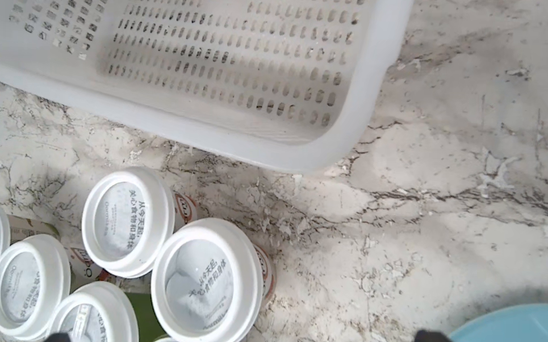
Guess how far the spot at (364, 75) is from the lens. approximately 19 cm
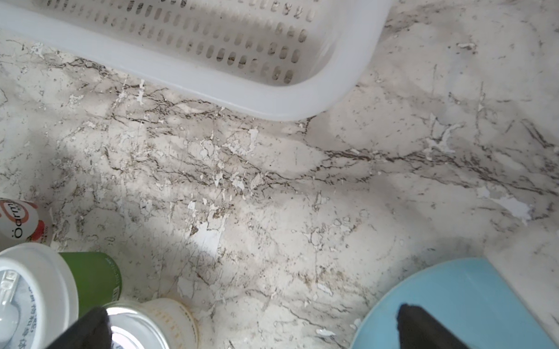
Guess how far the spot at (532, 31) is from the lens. approximately 22 cm
